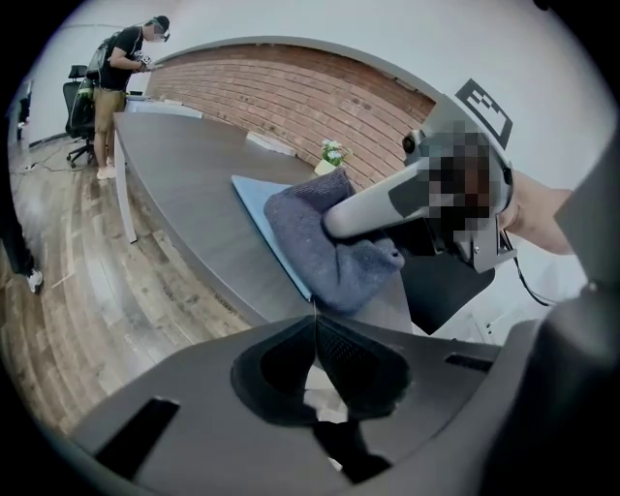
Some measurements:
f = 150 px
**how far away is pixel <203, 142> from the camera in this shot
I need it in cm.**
28.1

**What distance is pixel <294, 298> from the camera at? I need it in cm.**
12.1

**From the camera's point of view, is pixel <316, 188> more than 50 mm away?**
yes

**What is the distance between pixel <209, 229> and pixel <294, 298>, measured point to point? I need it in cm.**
10.4

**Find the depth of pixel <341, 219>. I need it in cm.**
9.7

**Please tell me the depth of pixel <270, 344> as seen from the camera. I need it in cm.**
6.5

